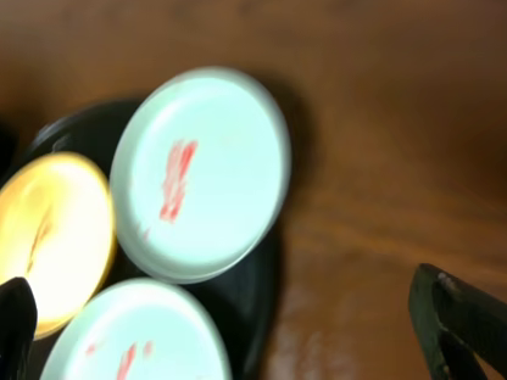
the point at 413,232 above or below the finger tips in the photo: Above.
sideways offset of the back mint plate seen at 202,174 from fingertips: Left by 0.9 cm.
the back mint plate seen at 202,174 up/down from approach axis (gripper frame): Down by 9.2 cm.
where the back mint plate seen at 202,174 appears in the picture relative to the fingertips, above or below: Above.
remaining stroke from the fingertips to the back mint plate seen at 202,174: 25.1 cm.
